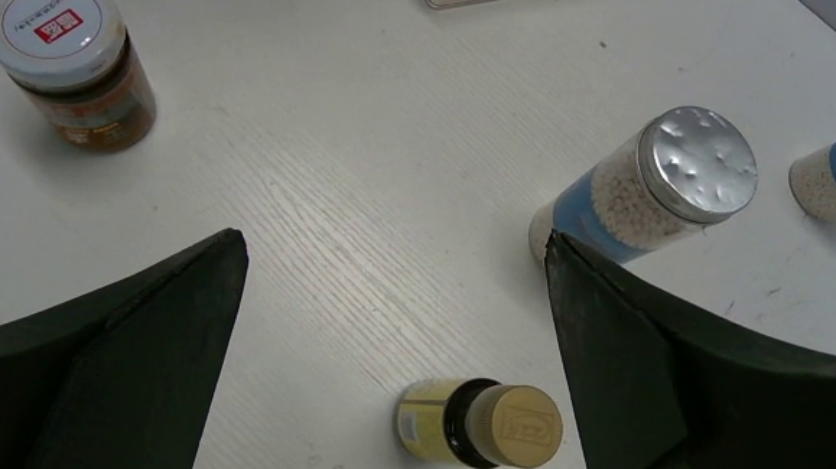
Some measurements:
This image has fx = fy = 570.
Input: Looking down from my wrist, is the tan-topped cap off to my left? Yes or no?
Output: No
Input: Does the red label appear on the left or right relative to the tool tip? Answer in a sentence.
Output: Compared with the jaws, the red label is off to the left.
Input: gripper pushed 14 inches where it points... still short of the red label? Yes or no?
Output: No
